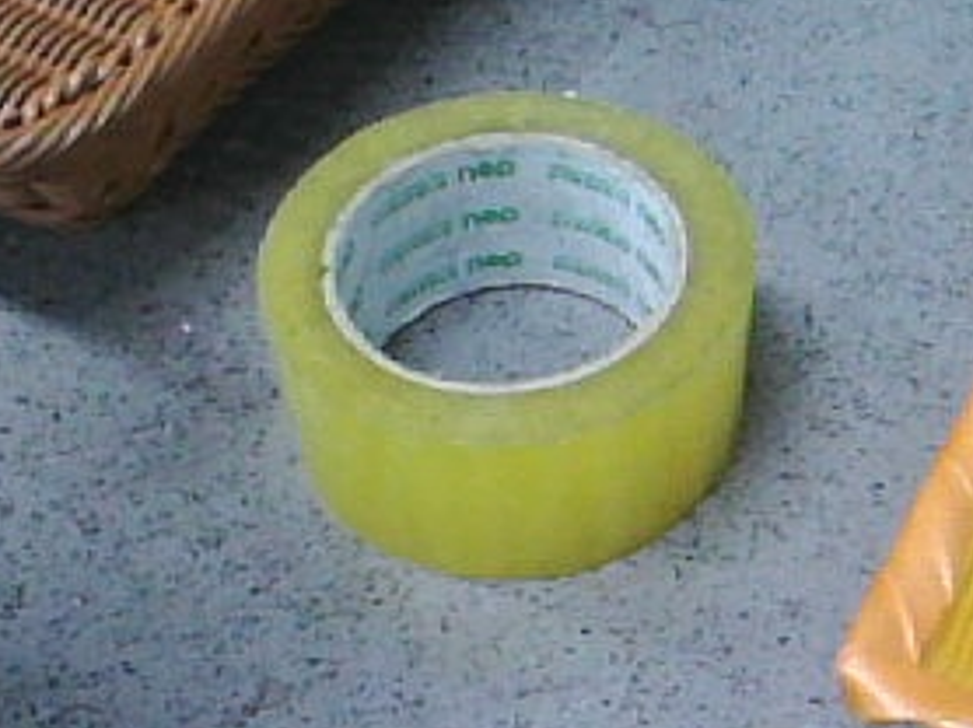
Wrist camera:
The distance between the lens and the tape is 35.6 centimetres.
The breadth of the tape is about 10.5 centimetres.
